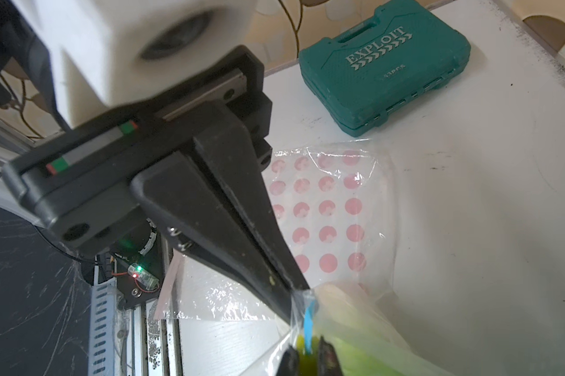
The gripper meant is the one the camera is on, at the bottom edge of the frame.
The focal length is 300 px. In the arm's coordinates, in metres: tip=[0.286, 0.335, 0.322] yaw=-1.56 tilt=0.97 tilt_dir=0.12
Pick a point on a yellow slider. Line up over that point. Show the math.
Yellow slider: pixel (305, 366)
Going straight down, the gripper lands at: (345, 371)
Gap right in the picture ≈ 0.002 m
Gap up in the picture ≈ 0.000 m
Picture right, in the arm's axes = (cos(yaw), sin(yaw)) = (cos(-1.56), sin(-1.56)) = (0.011, -1.000)
Picture up, in the arm's axes = (-sin(yaw), cos(yaw)) = (1.000, 0.011)
Move = gap right × picture right + gap up × picture up = 0.002 × (0.011, -1.000) + 0.000 × (1.000, 0.011) = (0.000, -0.002) m
Target = tip + move = (0.286, 0.335) + (0.000, -0.002) = (0.286, 0.333) m
Length of the move = √(0.000² + (-0.002)²) = 0.002 m
Already lined up (within 0.02 m)? 0.002 < 0.02, so yes
